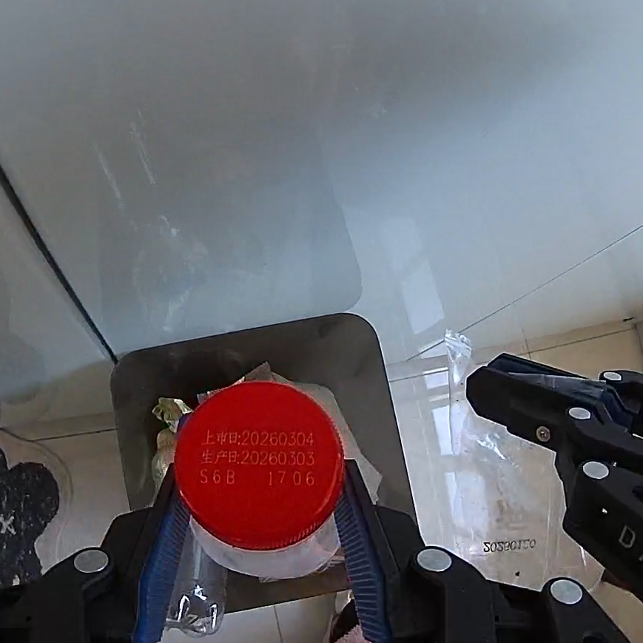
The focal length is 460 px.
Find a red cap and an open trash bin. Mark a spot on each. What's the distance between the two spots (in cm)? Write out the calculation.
Red cap: pixel (260, 463), depth ≈ 9.5 cm
Open trash bin: pixel (370, 402), depth ≈ 33.9 cm
Offset in the image plane ≈ 8.2 cm
Depth offset = 33.9 − 9.5 = 24.4 cm
Distance = √(offset in the image plane² + depth offset²) = √(8.2² + 24.4²) = 25.7 cm
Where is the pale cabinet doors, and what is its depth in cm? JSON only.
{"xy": [190, 106], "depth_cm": 10.4}
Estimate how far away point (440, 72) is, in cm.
10.1
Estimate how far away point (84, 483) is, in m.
0.619
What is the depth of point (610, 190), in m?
0.178
